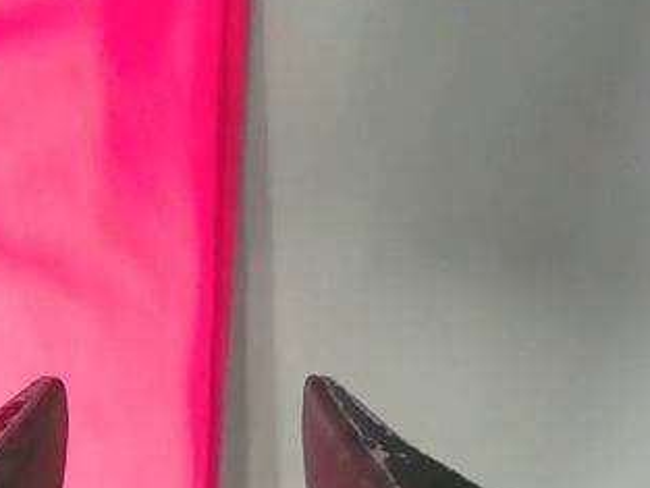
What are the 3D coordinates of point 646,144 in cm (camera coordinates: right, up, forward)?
(5.6, 1.7, 15.4)

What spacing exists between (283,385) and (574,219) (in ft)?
0.264

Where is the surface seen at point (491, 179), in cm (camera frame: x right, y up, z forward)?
(3.2, 1.2, 16.6)

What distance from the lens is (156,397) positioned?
0.660 feet

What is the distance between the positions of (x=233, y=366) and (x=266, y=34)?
8.4cm

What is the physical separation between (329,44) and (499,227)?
1.97 inches

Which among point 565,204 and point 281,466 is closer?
point 565,204

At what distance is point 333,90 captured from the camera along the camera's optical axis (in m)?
0.171

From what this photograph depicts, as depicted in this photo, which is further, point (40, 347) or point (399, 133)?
point (40, 347)

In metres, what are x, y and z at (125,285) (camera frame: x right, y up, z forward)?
(-0.049, -0.010, 0.195)

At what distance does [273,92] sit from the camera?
6.93 inches

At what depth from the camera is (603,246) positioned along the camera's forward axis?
16.3cm

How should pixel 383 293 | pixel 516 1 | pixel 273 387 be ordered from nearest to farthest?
1. pixel 516 1
2. pixel 383 293
3. pixel 273 387

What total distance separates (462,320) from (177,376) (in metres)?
0.069

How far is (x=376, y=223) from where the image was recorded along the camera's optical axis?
0.178 m

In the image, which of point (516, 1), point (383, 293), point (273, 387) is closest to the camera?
point (516, 1)

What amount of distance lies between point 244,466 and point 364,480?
128mm

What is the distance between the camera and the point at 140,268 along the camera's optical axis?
192 mm

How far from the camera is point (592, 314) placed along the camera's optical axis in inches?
6.64

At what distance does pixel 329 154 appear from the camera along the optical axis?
17.7 cm

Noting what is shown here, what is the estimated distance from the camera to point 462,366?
0.183 m

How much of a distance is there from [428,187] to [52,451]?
91 mm

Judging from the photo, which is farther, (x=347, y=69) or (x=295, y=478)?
(x=295, y=478)
